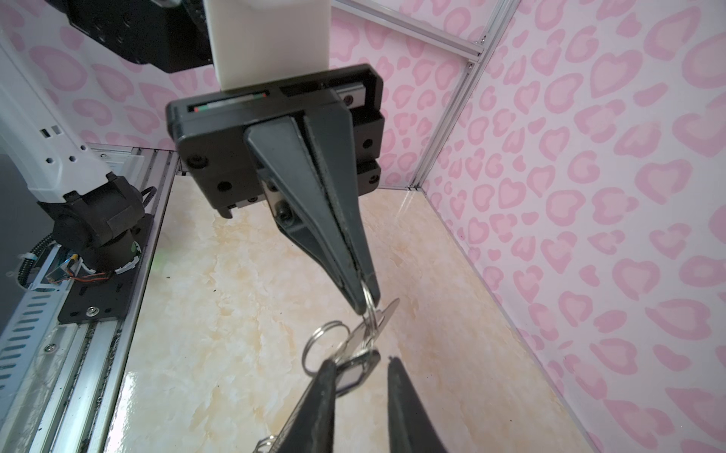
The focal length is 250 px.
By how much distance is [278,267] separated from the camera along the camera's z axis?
0.506 metres

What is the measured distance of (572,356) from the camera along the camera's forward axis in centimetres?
51.1

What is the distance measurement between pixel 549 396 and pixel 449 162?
60.2 centimetres

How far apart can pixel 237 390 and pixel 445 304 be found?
1.395 ft

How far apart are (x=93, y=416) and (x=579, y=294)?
0.779 meters

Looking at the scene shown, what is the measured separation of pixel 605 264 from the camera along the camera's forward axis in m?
0.466

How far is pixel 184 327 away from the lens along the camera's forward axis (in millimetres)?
386

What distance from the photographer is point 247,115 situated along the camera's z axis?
0.106 meters

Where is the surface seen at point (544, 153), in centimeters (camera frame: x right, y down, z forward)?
(40.6, -15.3, 56.1)

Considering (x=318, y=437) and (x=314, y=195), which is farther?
(x=314, y=195)

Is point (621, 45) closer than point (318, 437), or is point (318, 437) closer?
point (318, 437)

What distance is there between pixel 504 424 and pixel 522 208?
0.418 meters

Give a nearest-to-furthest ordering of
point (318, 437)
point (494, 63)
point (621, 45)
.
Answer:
point (318, 437) < point (621, 45) < point (494, 63)

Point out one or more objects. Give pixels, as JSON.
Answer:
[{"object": "ring", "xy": [321, 344]}, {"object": "black tag", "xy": [356, 375]}]

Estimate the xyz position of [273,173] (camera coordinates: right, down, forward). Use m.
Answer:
(-0.034, -0.020, 0.101)

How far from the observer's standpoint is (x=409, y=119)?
772 millimetres

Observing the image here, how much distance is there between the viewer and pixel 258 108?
109mm

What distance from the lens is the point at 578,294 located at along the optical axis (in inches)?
19.78
